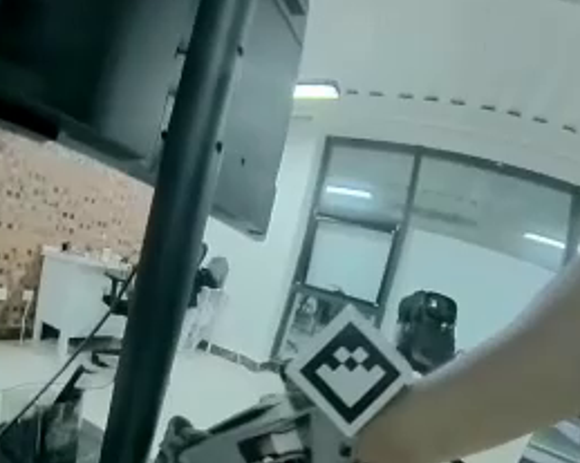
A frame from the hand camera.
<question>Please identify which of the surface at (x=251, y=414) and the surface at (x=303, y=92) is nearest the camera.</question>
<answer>The surface at (x=251, y=414).</answer>
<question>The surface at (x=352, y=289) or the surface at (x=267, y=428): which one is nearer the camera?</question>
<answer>The surface at (x=267, y=428).</answer>
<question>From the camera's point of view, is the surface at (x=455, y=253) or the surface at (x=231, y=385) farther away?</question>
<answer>The surface at (x=455, y=253).</answer>
